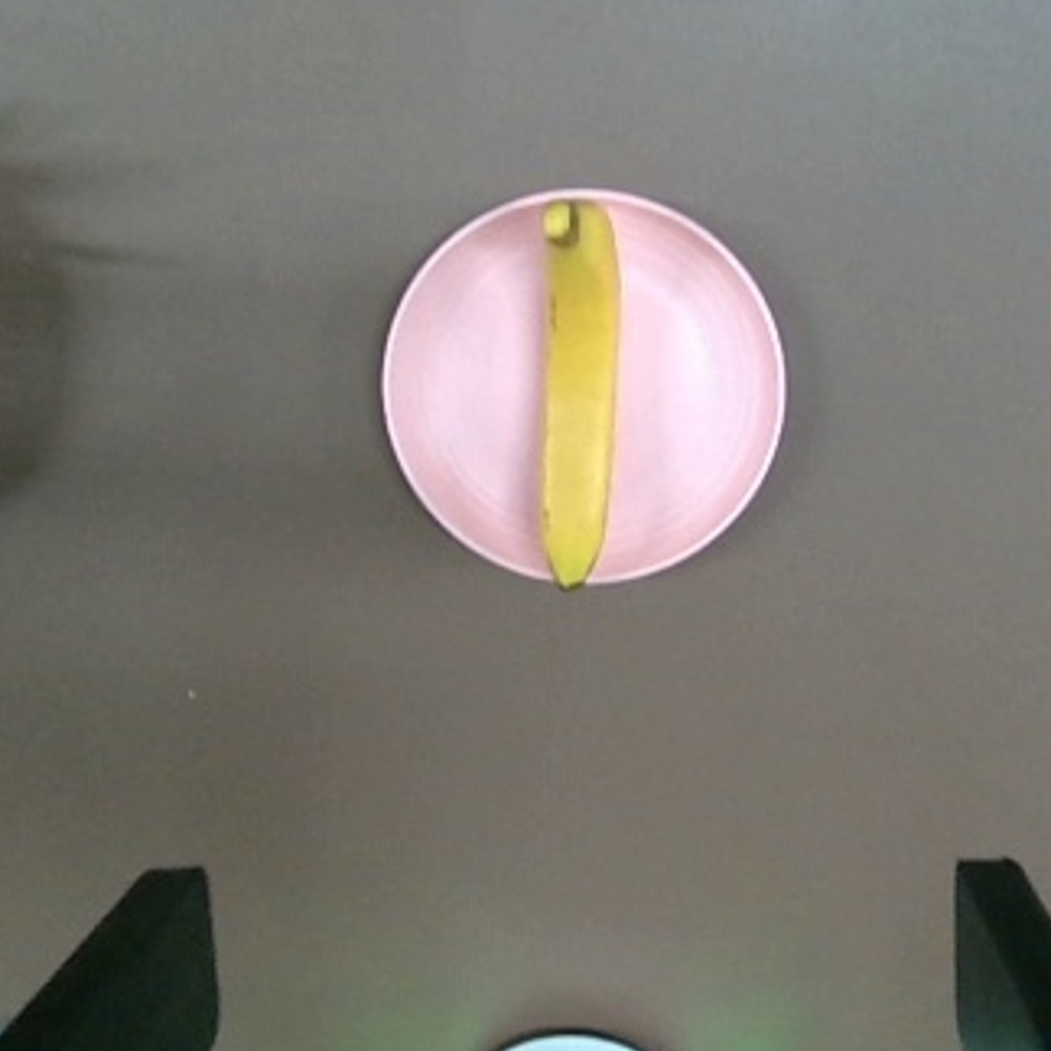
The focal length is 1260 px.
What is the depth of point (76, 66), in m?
0.599
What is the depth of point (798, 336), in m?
0.637
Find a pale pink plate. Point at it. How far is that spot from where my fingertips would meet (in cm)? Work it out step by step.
Where the fingertips would meet: at (585, 886), depth ~ 16.4 cm
Pale pink plate: at (701, 356), depth ~ 63.2 cm
Ahead = object depth - fingertip depth = 63.2 - 16.4 = 46.8 cm
Right of the fingertips ~ 2.7 cm
Down from the fingertips ~ -9.6 cm
Straight-line distance = sqrt(ahead**2 + right**2 + down**2) = sqrt(46.8**2 + 2.7**2 + (-9.6)**2) = 47.9 cm
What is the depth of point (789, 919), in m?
0.716
